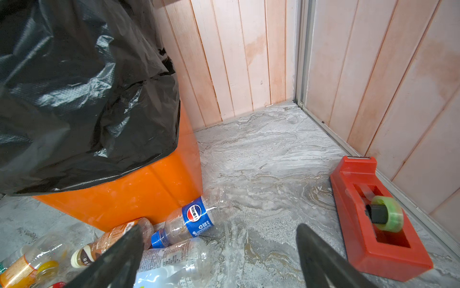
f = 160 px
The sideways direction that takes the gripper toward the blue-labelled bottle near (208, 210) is left.
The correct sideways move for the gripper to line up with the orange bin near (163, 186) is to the left.
